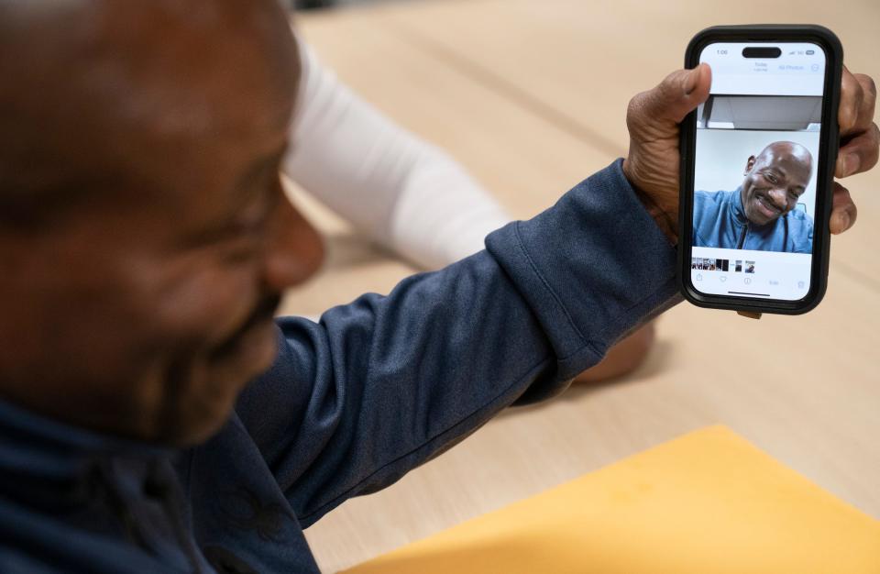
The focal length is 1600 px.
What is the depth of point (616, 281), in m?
0.898
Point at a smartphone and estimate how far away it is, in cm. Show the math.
Pixel: (760, 168)
Opposite edges: (749, 308), (771, 27)
Size in the image = √((771 − 749)² + (308 − 27)²) = 282 px
True size ≈ 15.5 cm
Distance from the camera = focal length × true size ÷ size in the image = 1600 × 15.5 ÷ 282 = 87.9 cm
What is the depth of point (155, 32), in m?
0.637
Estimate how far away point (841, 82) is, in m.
0.860
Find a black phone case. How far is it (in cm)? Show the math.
Pixel: (822, 165)
Opposite edges: (751, 311), (784, 25)
Size in the image = √((784 − 751)² + (311 − 25)²) = 288 px
True size ≈ 15.8 cm
Distance from the camera = focal length × true size ÷ size in the image = 1600 × 15.8 ÷ 288 = 87.8 cm
